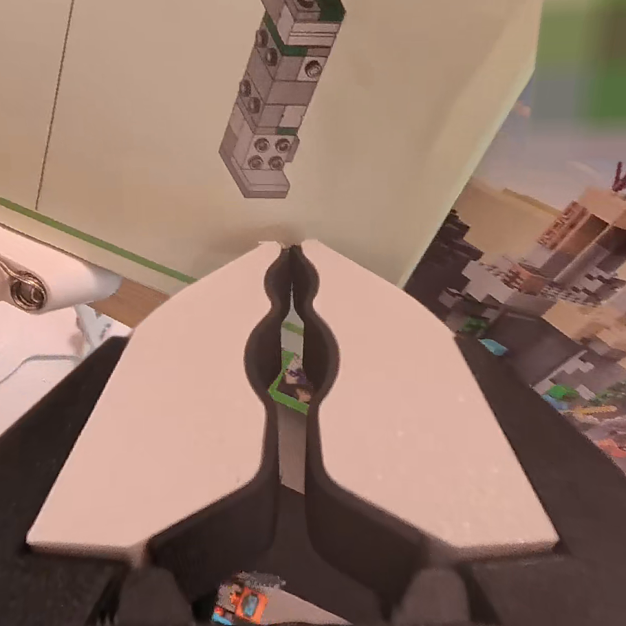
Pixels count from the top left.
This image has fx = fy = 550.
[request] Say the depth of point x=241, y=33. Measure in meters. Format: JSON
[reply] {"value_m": 0.112}
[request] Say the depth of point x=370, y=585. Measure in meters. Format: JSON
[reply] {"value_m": 0.076}
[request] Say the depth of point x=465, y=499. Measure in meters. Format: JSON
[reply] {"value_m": 0.071}
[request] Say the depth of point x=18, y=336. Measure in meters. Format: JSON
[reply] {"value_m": 0.302}
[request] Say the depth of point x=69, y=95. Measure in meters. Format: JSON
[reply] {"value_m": 0.124}
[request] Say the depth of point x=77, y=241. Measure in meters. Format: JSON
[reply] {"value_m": 0.144}
